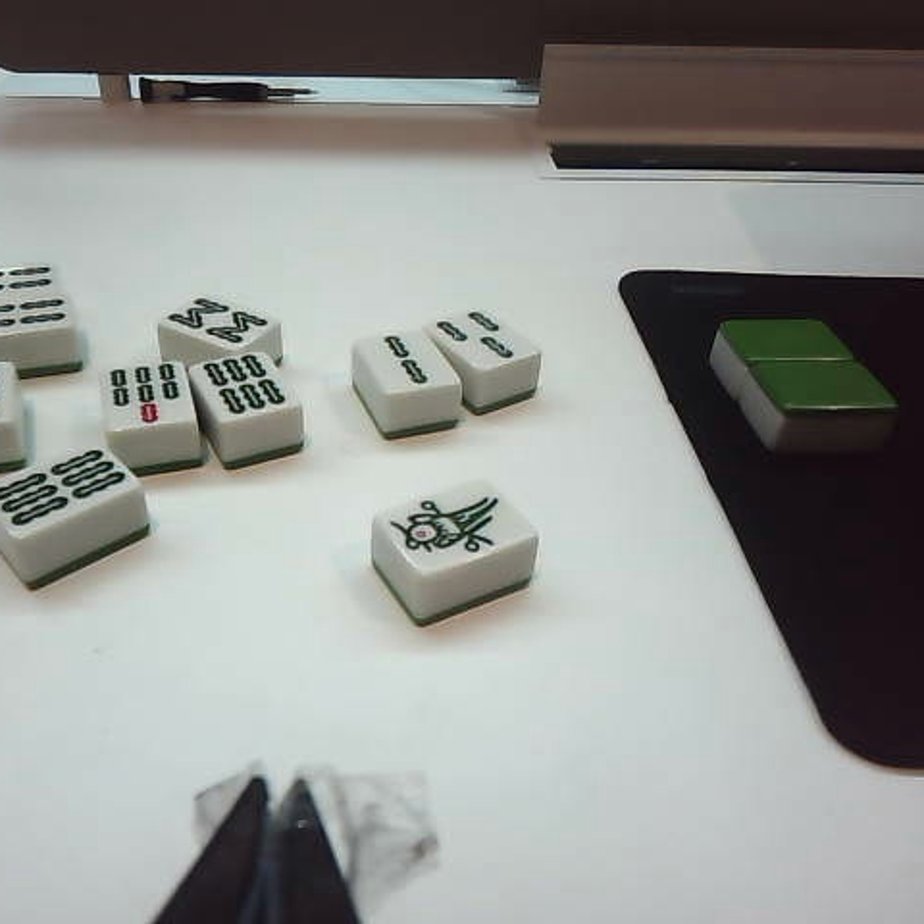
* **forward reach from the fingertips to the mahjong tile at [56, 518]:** 16 cm
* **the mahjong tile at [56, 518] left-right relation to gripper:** left
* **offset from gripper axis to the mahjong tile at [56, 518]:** left by 9 cm and down by 7 cm
